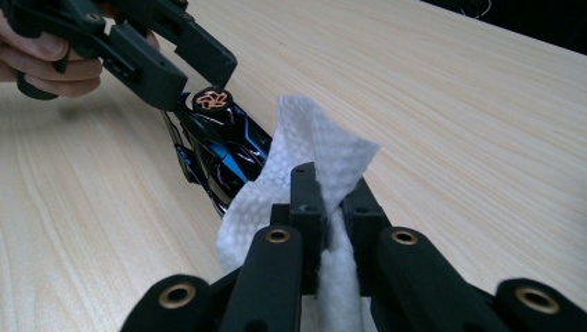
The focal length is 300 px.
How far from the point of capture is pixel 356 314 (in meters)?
0.068

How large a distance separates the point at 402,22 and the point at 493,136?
225 millimetres

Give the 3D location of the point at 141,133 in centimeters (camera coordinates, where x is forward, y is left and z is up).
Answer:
(23.8, 12.0, 2.6)

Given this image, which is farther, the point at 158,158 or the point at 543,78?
the point at 543,78

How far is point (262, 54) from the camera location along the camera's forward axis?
0.328 meters

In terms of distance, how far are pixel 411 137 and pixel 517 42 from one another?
25.4cm

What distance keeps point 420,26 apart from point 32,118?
430 mm

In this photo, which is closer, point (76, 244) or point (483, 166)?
point (76, 244)

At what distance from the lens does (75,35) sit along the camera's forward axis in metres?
0.138

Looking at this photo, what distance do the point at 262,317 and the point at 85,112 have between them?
27.8 cm

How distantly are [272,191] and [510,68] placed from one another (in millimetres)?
345

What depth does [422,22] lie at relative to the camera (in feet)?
1.306

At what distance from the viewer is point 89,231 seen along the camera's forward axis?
178 millimetres

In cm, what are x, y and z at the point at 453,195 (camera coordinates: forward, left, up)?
(20.2, -10.8, -2.0)

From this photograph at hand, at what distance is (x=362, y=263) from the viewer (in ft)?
0.254

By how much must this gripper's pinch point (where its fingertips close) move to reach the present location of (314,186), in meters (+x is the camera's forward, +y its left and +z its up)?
(-0.025, 0.002, 0.001)

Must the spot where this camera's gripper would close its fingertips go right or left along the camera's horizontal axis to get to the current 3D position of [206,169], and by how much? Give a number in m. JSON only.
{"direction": "left", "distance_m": 0.051}

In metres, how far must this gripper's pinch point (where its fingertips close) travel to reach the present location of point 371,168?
0.116

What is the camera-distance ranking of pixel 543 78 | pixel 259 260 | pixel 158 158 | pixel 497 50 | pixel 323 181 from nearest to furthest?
pixel 259 260
pixel 323 181
pixel 158 158
pixel 543 78
pixel 497 50

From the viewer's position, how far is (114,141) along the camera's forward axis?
23.1 cm

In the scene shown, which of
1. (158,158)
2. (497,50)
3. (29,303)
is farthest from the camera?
(497,50)

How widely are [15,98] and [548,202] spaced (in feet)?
1.415

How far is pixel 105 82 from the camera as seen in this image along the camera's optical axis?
11.24 inches

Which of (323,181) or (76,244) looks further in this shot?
(76,244)

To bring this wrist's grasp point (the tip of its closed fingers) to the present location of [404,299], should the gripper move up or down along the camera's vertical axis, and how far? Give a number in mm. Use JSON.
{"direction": "down", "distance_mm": 18}

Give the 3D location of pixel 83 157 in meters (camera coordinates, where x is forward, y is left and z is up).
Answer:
(0.219, 0.154, 0.006)

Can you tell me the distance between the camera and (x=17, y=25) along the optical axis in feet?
0.444
